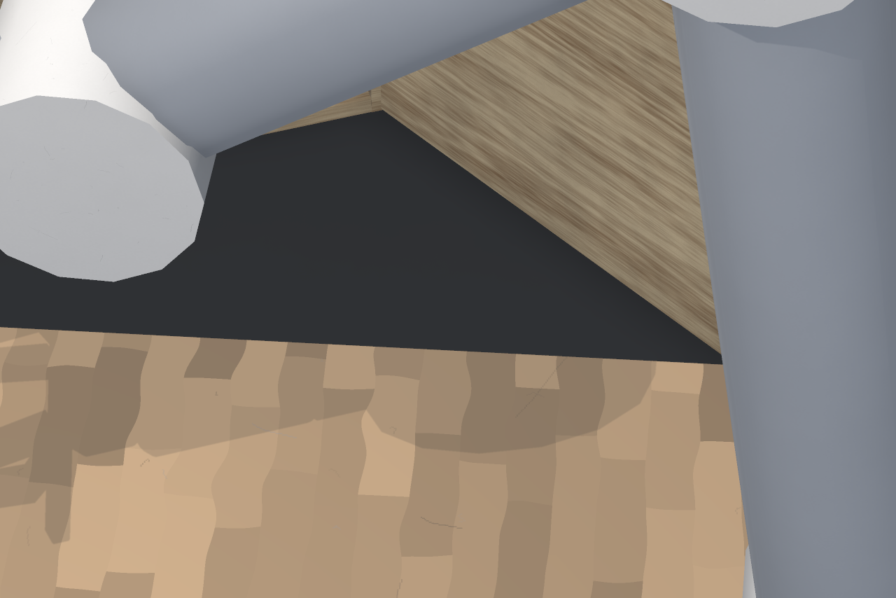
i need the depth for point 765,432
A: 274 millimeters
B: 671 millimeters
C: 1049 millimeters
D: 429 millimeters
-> C
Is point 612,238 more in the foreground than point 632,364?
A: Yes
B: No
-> B
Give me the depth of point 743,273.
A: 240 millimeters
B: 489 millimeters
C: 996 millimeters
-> C
